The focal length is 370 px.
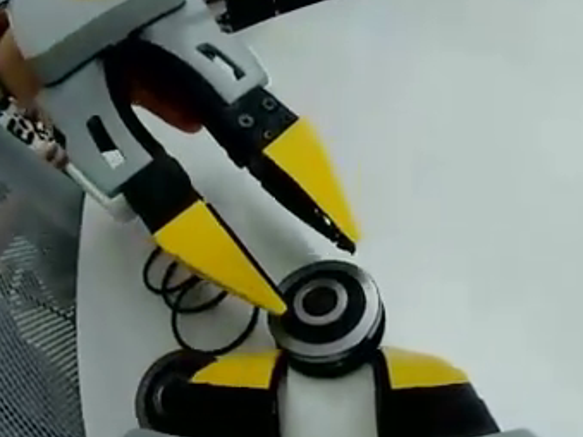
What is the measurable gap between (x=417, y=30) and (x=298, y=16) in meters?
0.239

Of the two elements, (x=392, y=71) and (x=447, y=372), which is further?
(x=392, y=71)

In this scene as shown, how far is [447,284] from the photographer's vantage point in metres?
0.138

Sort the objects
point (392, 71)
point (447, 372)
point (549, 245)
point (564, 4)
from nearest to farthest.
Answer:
1. point (447, 372)
2. point (549, 245)
3. point (392, 71)
4. point (564, 4)

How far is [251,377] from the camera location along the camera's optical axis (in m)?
0.090

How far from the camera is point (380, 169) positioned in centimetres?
20.1

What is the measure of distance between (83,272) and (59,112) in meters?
0.125

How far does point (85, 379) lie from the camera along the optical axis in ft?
0.494

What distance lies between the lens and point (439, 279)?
5.55 inches

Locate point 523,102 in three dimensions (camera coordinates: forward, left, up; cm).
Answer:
(20.7, -16.1, 7.8)

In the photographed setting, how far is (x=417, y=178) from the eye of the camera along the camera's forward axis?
187 mm

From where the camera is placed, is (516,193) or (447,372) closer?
(447,372)

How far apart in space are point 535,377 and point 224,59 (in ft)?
0.560

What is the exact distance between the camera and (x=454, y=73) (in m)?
0.258

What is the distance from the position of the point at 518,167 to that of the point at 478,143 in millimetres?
31

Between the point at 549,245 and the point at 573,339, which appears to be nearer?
the point at 573,339

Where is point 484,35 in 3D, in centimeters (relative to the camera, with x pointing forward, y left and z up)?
(30.3, -19.8, 18.6)

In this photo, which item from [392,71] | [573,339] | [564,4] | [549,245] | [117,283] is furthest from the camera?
[564,4]

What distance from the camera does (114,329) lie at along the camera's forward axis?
170 millimetres

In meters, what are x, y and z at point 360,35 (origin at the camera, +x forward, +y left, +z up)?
(0.377, -0.078, 0.210)

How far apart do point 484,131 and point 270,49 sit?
308mm

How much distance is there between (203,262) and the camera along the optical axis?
118mm
